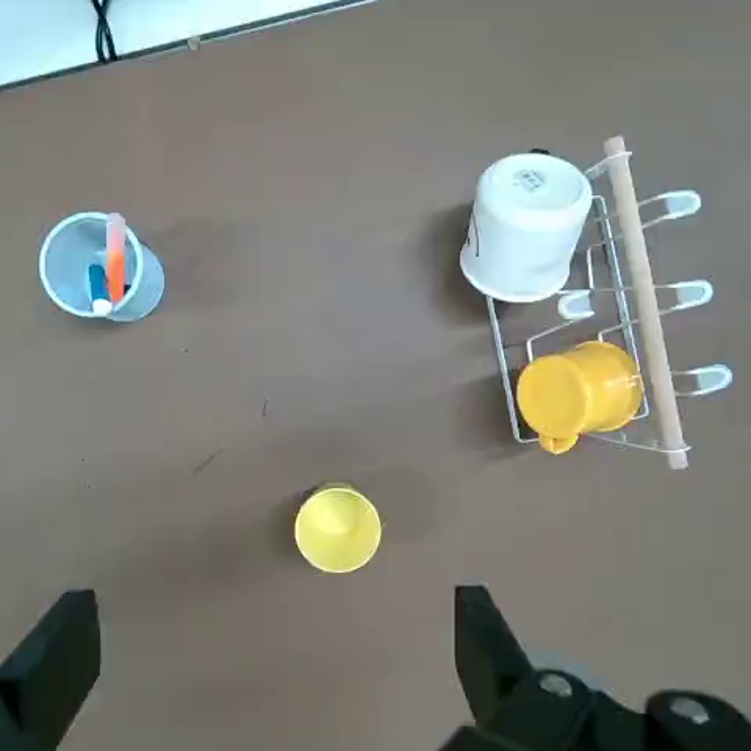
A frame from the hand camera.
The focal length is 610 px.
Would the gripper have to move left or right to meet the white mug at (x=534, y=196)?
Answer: right
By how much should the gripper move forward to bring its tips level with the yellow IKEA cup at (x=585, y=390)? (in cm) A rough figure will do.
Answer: 30 cm
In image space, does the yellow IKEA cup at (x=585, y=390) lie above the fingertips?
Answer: yes
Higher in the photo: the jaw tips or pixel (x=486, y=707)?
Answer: the jaw tips
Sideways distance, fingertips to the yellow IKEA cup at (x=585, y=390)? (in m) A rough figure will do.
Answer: right 0.21 m
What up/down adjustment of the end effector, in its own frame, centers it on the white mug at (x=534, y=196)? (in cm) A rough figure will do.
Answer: up 16 cm
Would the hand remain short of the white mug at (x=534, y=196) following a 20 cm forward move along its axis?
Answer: yes
